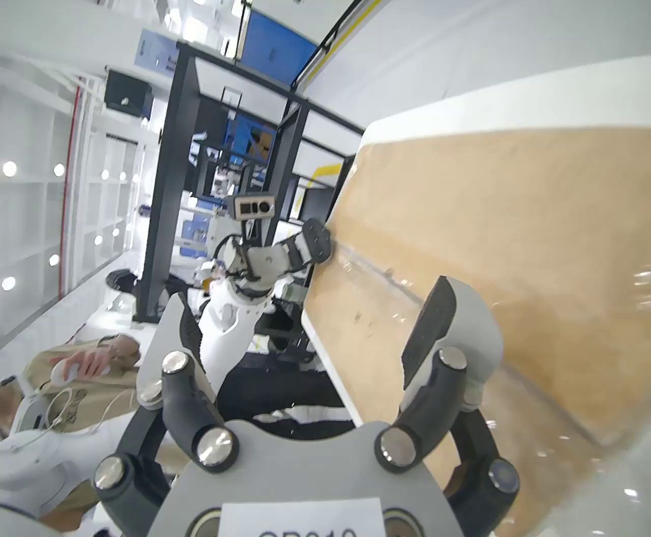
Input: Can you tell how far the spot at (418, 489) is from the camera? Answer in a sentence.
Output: It's 5.4 centimeters away.
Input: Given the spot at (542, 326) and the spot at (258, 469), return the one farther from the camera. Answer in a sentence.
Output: The spot at (542, 326) lies farther out.
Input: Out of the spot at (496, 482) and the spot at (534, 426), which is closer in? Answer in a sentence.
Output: It's the spot at (496, 482).
